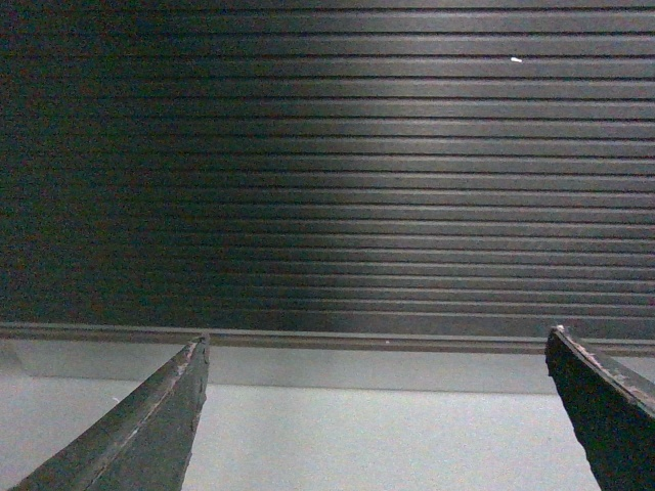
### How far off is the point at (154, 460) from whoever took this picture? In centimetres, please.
7.6

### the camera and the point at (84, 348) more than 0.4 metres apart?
Yes

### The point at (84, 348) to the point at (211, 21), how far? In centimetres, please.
58.0

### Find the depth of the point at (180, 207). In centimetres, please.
56.1

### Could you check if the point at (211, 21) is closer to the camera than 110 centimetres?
Yes

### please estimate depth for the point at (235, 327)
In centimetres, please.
66.4

